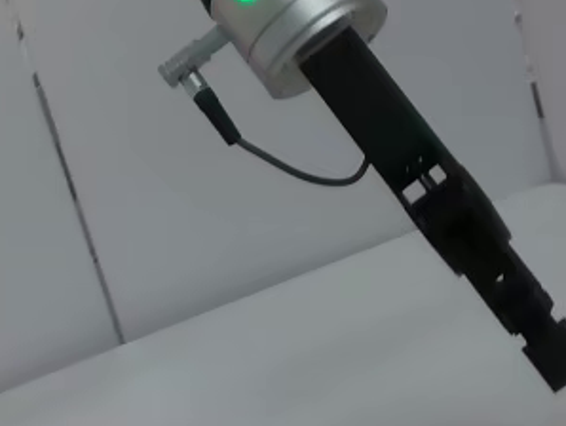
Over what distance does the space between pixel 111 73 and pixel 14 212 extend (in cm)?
13.3

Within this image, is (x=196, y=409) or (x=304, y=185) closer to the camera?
(x=196, y=409)

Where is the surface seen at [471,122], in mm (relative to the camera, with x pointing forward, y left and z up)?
(999, -164, 78)

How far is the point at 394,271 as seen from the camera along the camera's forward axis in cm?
92.4

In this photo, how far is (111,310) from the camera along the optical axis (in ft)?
3.096

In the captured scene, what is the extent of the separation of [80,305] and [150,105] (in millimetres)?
172

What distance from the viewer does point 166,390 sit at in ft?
2.658

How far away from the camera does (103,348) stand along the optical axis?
94.5cm

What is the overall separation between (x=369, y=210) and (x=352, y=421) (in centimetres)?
34.6

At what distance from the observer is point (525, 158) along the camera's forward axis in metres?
1.023

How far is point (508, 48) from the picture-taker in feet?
3.255

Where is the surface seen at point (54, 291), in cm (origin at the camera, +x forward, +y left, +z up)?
(92.3, 18.4, -6.3)

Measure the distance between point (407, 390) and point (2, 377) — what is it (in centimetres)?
37.4

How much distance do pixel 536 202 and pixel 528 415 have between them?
0.395 metres

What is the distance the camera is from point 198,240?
955 mm

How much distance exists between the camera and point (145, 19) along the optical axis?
35.35 inches

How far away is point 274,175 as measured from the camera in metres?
0.963

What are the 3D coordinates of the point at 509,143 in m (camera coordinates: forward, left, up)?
(1.015, -0.200, 0.061)

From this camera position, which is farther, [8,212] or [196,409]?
[8,212]

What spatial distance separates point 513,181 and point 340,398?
381mm
